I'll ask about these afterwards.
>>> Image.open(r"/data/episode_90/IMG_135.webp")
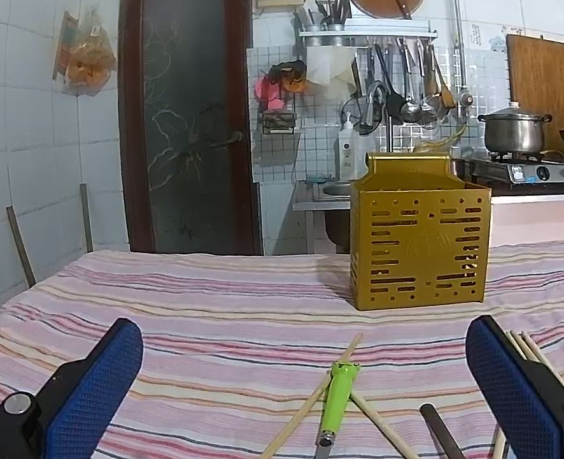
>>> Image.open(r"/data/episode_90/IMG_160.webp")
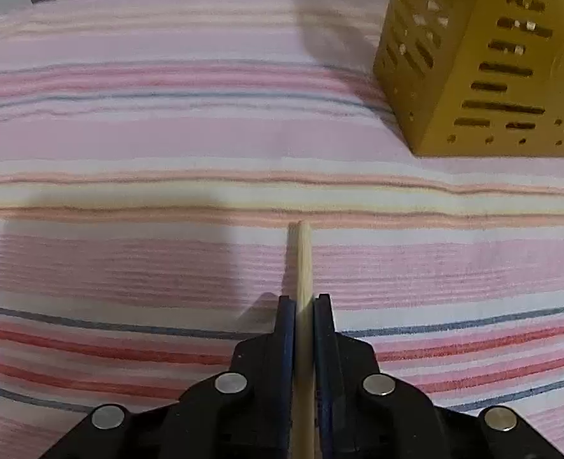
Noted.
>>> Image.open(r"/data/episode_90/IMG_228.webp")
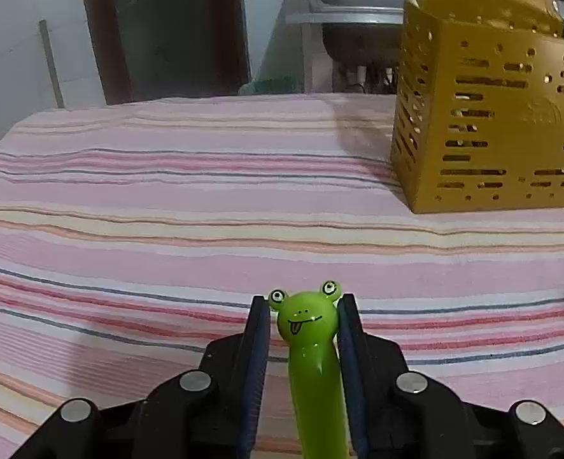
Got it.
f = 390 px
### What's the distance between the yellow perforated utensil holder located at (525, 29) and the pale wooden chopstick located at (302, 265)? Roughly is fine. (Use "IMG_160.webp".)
That's roughly 12 cm.

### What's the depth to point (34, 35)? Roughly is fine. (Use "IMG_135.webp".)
Roughly 128 cm from the viewpoint.

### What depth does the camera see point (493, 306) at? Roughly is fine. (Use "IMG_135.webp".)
39 cm or so.

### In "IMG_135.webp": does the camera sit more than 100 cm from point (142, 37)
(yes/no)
Yes

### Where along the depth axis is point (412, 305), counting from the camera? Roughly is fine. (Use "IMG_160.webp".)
The depth is 13 cm.

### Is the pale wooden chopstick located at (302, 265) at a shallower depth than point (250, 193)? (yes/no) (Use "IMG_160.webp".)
Yes

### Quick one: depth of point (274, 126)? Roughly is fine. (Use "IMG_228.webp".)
The camera is 35 cm from point (274, 126).

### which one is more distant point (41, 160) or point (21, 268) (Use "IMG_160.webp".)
Point (41, 160) is more distant.

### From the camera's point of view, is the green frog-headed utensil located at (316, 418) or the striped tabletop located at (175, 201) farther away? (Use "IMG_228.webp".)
I'd go with the striped tabletop.

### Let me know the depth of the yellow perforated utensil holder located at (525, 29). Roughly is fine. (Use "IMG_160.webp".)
Looks like 11 cm.

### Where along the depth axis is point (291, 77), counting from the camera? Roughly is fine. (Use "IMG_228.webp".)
That's 138 cm.

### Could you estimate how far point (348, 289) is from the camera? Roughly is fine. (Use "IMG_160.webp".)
That's 13 cm.

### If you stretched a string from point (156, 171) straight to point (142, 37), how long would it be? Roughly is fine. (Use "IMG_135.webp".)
Close to 66 cm.

